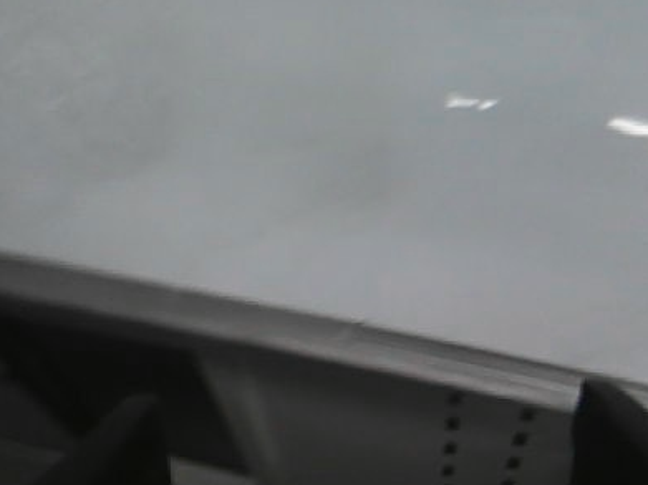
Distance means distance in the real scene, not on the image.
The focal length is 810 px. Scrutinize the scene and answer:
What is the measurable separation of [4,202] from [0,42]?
6.9 cm

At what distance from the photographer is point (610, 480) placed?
99 mm

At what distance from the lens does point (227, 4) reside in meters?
0.310

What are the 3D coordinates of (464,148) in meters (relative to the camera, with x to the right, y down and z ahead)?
(0.053, -0.035, 0.299)

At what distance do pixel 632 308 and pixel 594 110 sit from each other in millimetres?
76

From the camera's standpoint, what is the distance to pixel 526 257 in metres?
0.305

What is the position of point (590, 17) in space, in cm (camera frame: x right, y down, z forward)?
(9.2, -7.8, 27.4)

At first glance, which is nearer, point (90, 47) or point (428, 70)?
point (428, 70)

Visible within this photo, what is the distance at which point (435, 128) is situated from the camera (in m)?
0.301

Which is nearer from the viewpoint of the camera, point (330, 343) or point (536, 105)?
point (536, 105)

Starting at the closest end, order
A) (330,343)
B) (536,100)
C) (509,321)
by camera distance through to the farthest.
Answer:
(536,100) < (509,321) < (330,343)

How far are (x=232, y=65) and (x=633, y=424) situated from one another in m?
0.248

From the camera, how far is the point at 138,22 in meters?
0.323

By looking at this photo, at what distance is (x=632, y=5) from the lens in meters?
0.270

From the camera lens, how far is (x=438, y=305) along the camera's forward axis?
1.055ft

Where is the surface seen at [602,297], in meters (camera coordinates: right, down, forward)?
(0.105, 0.021, 0.301)

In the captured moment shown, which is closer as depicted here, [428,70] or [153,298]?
[428,70]

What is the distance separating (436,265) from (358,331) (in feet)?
0.145

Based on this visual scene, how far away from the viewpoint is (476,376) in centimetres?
32.5

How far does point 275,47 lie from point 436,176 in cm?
7.9

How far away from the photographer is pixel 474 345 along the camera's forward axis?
1.057 ft

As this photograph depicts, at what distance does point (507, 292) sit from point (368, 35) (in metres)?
0.111

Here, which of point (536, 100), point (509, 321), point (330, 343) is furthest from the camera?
point (330, 343)
